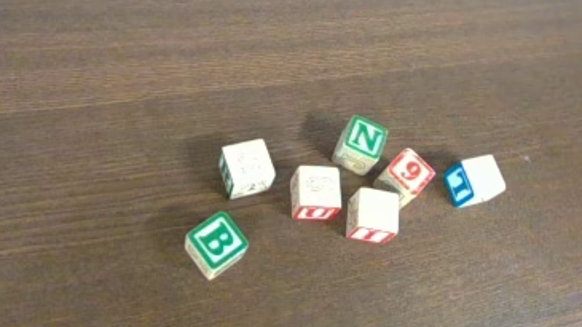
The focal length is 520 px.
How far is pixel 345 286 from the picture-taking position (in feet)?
1.219

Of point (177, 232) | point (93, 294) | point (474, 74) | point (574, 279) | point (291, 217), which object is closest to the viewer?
point (93, 294)

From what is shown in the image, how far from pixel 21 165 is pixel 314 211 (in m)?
0.203

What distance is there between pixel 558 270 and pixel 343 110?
0.225 metres

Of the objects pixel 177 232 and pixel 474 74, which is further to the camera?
pixel 474 74

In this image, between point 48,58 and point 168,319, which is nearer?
point 168,319

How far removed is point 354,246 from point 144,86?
0.661 feet

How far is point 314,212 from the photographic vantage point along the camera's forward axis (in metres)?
0.372

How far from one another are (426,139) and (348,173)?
0.273 feet

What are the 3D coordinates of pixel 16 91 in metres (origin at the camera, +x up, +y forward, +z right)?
(0.051, 0.381, -0.196)

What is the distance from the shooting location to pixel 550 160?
46.7cm

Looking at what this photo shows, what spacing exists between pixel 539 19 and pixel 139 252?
46.5 cm

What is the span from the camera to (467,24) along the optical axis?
1.691 ft

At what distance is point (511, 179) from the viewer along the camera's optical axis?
0.447 m

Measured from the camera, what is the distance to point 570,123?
0.492 metres

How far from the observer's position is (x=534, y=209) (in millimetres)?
439

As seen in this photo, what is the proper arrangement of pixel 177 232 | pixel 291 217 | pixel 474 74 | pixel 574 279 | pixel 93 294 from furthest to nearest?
pixel 474 74, pixel 574 279, pixel 291 217, pixel 177 232, pixel 93 294

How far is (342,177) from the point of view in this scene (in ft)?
1.339

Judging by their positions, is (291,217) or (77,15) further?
(77,15)

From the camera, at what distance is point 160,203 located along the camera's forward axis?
1.208 feet

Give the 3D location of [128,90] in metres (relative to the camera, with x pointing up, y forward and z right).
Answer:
(0.055, 0.401, -0.123)

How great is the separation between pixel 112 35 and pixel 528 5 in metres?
0.420

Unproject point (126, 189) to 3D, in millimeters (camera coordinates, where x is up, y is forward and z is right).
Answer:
(-19, 368, -115)
